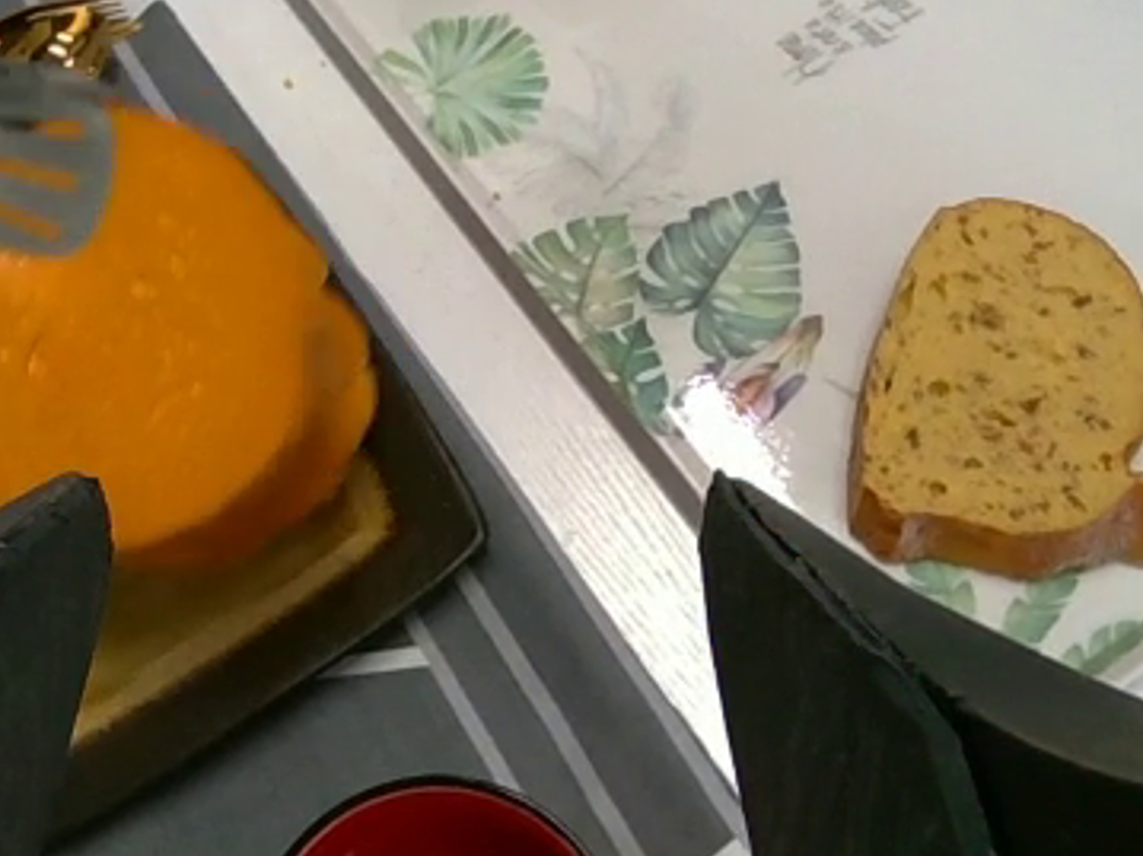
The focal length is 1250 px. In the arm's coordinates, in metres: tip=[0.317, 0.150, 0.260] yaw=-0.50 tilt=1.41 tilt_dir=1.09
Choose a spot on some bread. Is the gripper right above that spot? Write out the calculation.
Bread: pixel (1010, 373)
Spot straight below the gripper: (518, 777)
Gap right in the image ≈ 0.145 m
Gap up in the image ≈ 0.123 m
Image right, in the arm's axes = (cos(yaw), sin(yaw)) = (cos(-0.50), sin(-0.50)) = (0.878, -0.479)
Image up, in the arm's axes = (-sin(yaw), cos(yaw)) = (0.479, 0.878)
Move = gap right × image right + gap up × image up = 0.145 × (0.878, -0.479) + 0.123 × (0.479, 0.878) = (0.186, 0.039) m
Goal = tip + move = (0.317, 0.150) + (0.186, 0.039) = (0.503, 0.189) m
Distance to move = √(0.186² + 0.039²) = 0.190 m
Lined up (within 0.02 m)? 0.190 ≥ 0.02, so no
